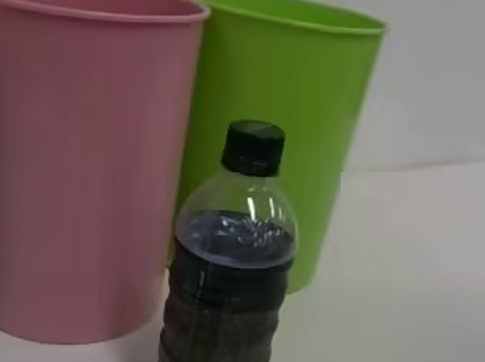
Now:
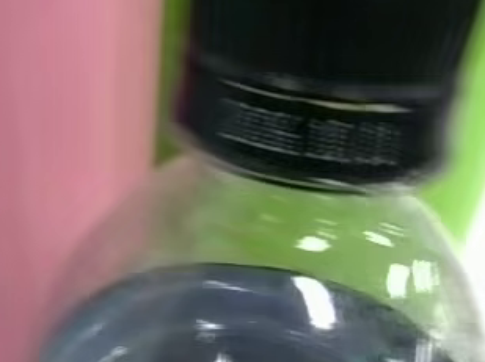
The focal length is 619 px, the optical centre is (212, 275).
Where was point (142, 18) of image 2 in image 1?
[183, 126]
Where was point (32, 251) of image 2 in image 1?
[140, 212]
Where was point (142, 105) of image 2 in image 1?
[179, 158]
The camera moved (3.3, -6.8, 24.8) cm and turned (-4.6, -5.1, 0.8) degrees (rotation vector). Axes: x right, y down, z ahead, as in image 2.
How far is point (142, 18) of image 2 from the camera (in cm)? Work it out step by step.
Same point in image 1: (183, 126)
Lens distortion: small
Without the rotation = (183, 126) rotated by (4.6, 5.1, -0.8) degrees = (236, 72)
Disparity in x = 236 − 142 = 94 px
Pixels from centre = 236 − 212 = 24 px
Depth = (focal length × move right − pixels from centre × move ahead) ÷ disparity = (619 × 3.3 − 24 × 24.8) ÷ 94 = (2042.7 − 595.2) ÷ 94 = 1447.5 ÷ 94 = 15.4 cm
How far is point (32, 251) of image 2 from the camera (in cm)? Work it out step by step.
Same point in image 1: (140, 212)
Lens distortion: small
Without the rotation = (140, 212) rotated by (4.6, 5.1, -0.8) degrees = (194, 162)
Disparity in x = 194 − 32 = 162 px
Pixels from centre = 194 − 212 = -18 px
Depth = (focal length × move right − pixels from centre × move ahead) ÷ disparity = (619 × 3.3 − (-18) × 24.8) ÷ 162 = (2042.7 − (-446.4)) ÷ 162 = 2489.1 ÷ 162 = 15.4 cm
